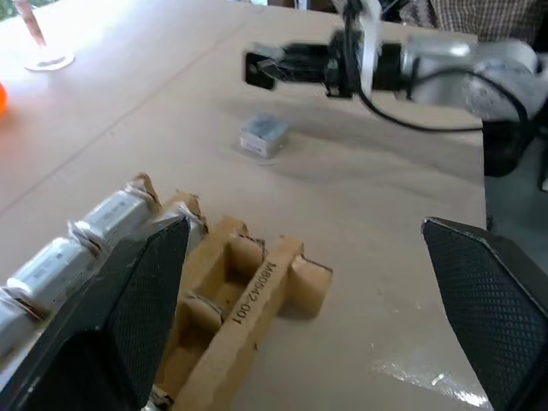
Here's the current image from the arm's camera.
1. Looking from the camera, how much further away is the surface at (122, 69) than the surface at (363, 155) in centimetres?
Approx. 12.7 centimeters
2. Looking from the camera, how much further away is the surface at (195, 87) than the surface at (461, 156) in centimetres?
Approx. 9.4 centimeters
3. Looking from the camera, how much further away is the surface at (342, 210) than the surface at (102, 293) in centimetres?
Approx. 22.2 centimeters
4. From this vantage point, how far off is the surface at (475, 204) in centimetres?
Approx. 28.9 centimeters
